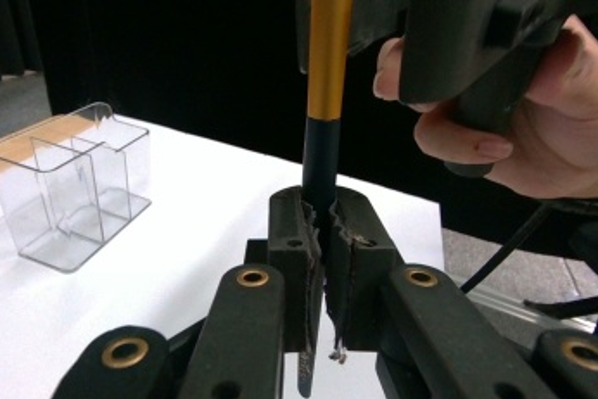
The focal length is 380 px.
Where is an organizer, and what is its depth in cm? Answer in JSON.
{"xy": [69, 168], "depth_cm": 28.3}
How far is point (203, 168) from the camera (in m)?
0.494
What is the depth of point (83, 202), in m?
0.312
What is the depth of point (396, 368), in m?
0.073
